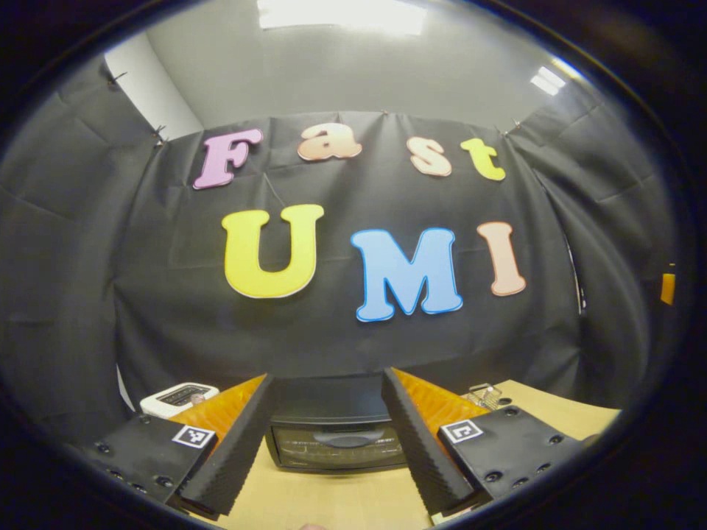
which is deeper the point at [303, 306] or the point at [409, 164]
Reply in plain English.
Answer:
The point at [409, 164] is the more distant one.
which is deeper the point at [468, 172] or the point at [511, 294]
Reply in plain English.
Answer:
The point at [468, 172] is the more distant one.
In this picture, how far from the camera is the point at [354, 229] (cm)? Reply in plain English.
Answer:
Around 76.0 cm.
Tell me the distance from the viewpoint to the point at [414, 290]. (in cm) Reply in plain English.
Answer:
Its depth is about 73.1 cm.
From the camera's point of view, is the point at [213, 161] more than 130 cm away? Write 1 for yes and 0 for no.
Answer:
0
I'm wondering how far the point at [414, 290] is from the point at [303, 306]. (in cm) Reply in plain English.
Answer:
Around 35.0 cm.
